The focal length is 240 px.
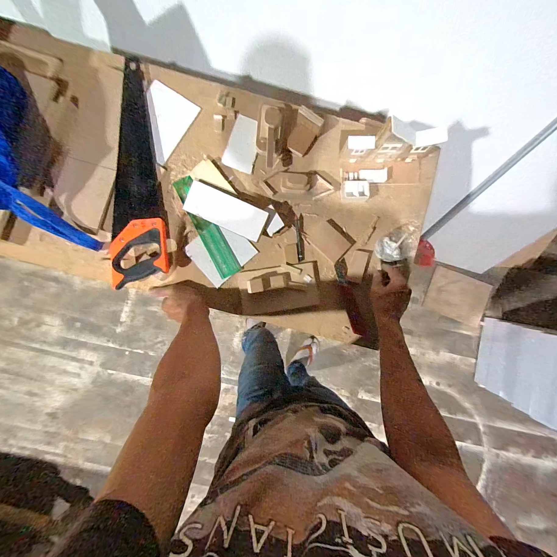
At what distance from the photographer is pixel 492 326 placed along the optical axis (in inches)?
49.99

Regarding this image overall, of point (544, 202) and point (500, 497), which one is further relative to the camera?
point (500, 497)

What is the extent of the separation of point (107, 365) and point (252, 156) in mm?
1289

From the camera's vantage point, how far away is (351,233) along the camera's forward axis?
1.899ft

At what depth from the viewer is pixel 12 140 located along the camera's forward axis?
440mm

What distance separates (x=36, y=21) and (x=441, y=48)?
1.25 meters

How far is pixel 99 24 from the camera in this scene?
75.0 cm

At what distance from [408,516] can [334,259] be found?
438 mm

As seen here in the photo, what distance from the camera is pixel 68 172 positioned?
49.5 centimetres

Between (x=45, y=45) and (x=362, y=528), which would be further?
(x=45, y=45)

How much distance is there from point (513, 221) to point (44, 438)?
2771 mm

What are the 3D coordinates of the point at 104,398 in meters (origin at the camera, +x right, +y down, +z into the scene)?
(-0.929, 0.638, 1.279)

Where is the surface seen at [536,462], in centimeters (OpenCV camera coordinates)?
(143.0, 102.4, 133.0)

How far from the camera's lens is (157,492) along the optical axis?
223mm

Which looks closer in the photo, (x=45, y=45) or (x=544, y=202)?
(x=45, y=45)

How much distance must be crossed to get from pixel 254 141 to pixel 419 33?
65.7 cm

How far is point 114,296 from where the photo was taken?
1307 mm

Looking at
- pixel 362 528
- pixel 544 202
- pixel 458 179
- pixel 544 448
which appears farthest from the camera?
pixel 544 448

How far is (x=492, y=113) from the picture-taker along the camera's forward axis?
0.79 m

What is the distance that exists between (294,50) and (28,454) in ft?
7.54

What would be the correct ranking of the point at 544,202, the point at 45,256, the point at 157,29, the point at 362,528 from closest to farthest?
1. the point at 362,528
2. the point at 45,256
3. the point at 157,29
4. the point at 544,202

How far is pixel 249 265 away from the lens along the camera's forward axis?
564 mm

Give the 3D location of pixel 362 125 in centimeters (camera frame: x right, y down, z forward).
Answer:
(20.5, -37.3, 58.3)
